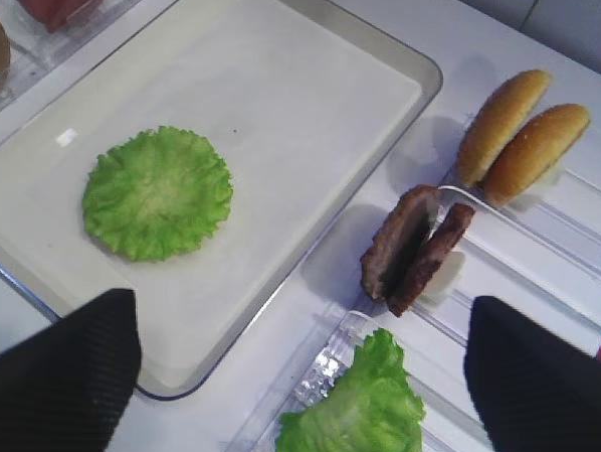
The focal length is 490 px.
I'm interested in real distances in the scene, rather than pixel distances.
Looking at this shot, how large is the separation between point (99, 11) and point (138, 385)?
0.36 metres

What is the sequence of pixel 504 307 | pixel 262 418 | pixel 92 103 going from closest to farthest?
pixel 504 307 < pixel 262 418 < pixel 92 103

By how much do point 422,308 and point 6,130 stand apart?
1.263 feet

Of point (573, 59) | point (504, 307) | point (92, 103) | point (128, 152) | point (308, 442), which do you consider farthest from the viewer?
point (573, 59)

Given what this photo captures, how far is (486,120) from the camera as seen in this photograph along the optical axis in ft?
1.09

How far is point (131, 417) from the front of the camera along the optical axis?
13.56 inches

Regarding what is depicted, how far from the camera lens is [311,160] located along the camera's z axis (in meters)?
0.42

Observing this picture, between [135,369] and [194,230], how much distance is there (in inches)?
10.25

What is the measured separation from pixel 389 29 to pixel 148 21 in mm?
240

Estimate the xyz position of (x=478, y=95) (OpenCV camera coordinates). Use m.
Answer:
(0.169, -0.124, 0.461)

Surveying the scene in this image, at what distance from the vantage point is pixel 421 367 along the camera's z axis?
361 mm

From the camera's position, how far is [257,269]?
38.5 cm

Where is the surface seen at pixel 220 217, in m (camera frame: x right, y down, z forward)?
(-0.061, -0.006, 0.376)

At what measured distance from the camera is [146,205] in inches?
15.18

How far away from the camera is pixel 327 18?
0.48 m

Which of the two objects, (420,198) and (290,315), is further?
(290,315)

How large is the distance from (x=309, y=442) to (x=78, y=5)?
0.41 metres

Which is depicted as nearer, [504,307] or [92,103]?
[504,307]

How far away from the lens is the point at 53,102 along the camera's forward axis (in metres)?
0.42

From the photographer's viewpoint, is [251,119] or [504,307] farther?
[251,119]

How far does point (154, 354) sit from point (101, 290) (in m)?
0.07

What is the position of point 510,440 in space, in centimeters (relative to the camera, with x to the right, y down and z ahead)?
(4.3, 4.4, 10.1)

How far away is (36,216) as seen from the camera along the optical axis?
40.0 cm
